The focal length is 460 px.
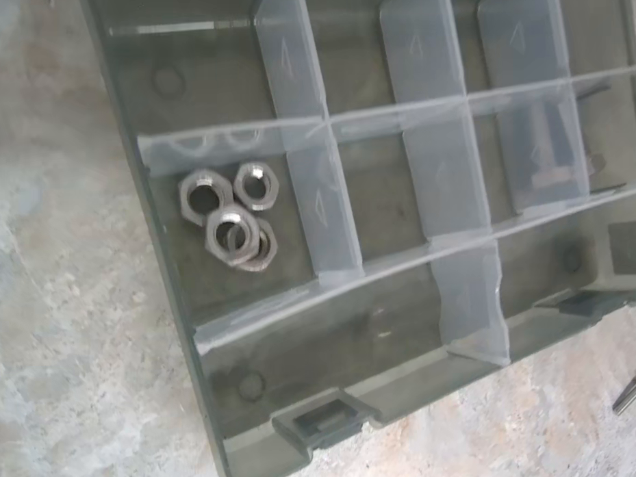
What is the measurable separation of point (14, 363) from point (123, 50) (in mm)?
136

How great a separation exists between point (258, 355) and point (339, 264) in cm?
6.4

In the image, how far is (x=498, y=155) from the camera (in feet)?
0.986

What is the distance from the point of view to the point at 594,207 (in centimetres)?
33.3

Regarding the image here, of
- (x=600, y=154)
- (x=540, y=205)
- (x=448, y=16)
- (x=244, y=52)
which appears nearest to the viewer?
(x=448, y=16)

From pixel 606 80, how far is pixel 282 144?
0.205 metres

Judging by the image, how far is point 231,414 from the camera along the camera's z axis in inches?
8.89

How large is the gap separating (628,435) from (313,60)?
1.169 ft

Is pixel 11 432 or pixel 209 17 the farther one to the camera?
pixel 209 17

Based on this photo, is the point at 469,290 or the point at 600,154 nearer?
the point at 469,290

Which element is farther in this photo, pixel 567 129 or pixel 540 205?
pixel 540 205

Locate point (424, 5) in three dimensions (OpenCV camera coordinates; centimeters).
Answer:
(5.3, -10.5, 23.6)

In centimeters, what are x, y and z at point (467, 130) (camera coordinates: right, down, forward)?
(7.2, -4.7, 22.3)

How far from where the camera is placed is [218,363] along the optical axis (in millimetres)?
226

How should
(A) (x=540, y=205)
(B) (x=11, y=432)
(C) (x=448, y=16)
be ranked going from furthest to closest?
(A) (x=540, y=205)
(C) (x=448, y=16)
(B) (x=11, y=432)

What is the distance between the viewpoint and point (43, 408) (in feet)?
0.655

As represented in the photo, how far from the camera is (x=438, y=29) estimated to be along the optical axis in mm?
230

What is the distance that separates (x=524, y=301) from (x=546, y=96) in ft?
0.402

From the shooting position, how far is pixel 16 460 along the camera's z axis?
0.194 m

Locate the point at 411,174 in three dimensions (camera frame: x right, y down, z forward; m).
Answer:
(0.056, -0.033, 0.274)

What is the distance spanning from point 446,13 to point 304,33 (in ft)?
0.242

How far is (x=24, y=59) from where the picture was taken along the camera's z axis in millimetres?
211

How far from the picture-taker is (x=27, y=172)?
20.7 cm
